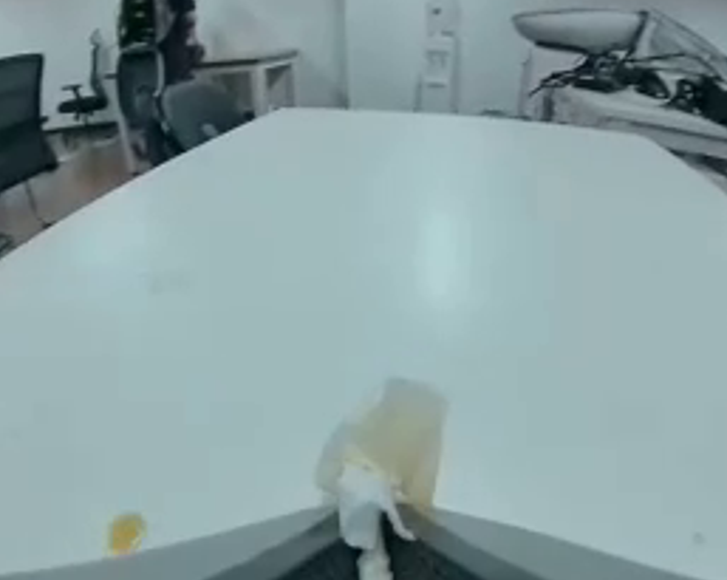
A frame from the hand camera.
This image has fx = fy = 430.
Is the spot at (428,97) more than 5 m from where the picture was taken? no
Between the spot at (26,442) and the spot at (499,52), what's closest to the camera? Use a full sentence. Comparing how far the spot at (26,442) and the spot at (499,52) are from the camera, the nearer is the spot at (26,442).
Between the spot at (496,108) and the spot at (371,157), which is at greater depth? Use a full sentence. Given the spot at (496,108) and the spot at (371,157), the farther one from the lens is the spot at (496,108).
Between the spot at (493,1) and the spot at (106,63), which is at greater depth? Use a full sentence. Of the pair the spot at (493,1) and the spot at (106,63), the one farther out is the spot at (106,63).
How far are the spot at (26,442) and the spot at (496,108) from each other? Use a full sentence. A straight line from the spot at (26,442) to the spot at (496,108) would be 4.32 m long.
